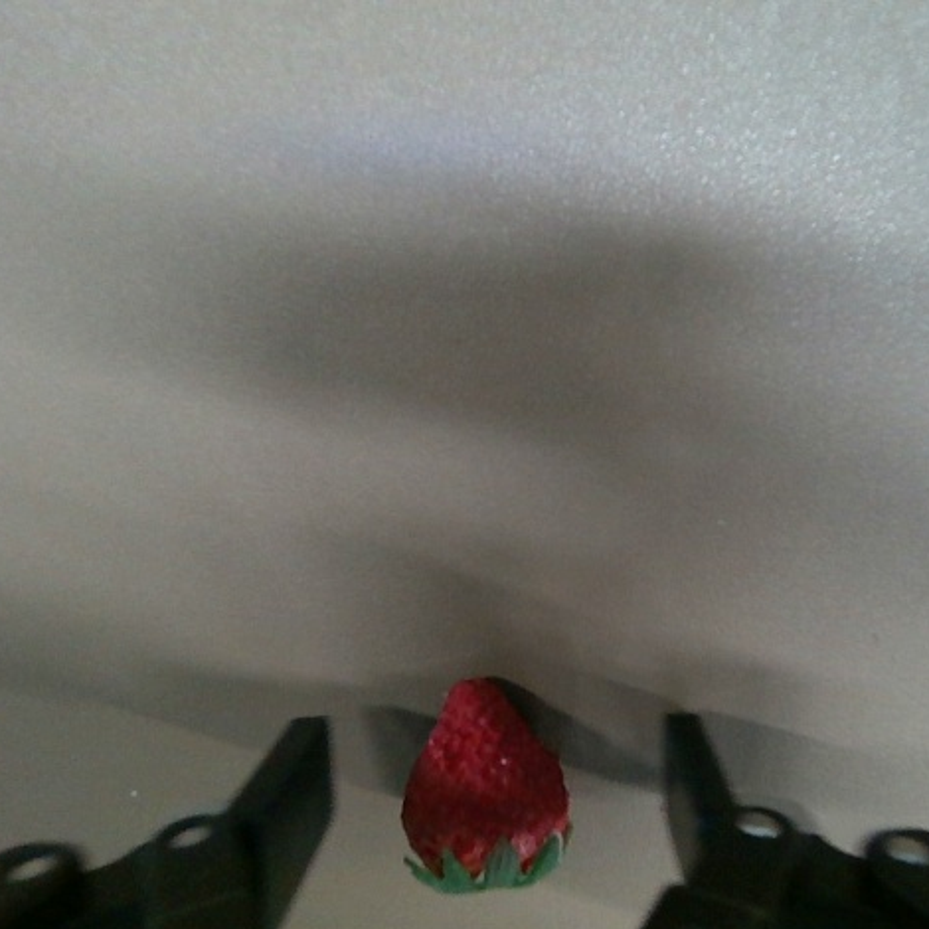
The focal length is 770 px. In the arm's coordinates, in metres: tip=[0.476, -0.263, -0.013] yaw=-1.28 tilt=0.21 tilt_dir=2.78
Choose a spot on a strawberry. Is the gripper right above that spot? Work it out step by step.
Strawberry: pixel (485, 799)
Going straight down, the gripper lands at: (498, 755)
Offset right in the picture ≈ 0.002 m
Offset up in the picture ≈ 0.008 m (measured parallel to the ground, though from here the point appears below the landing spot)
Picture right, in the arm's axes = (cos(yaw), sin(yaw)) = (cos(-1.28), sin(-1.28)) = (0.287, -0.958)
Picture up, in the arm's axes = (-sin(yaw), cos(yaw)) = (0.958, 0.287)
Move = offset right · picture right + offset up · picture up = 0.002 · (0.287, -0.958) + 0.008 · (0.958, 0.287) = (0.008, 0.000) m
New position = tip + move = (0.476, -0.263) + (0.008, 0.000) = (0.484, -0.263) m
Distance to move = √(0.008² + 0.000²) = 0.008 m
Lined up (within 0.02 m)? 0.008 < 0.02, so yes
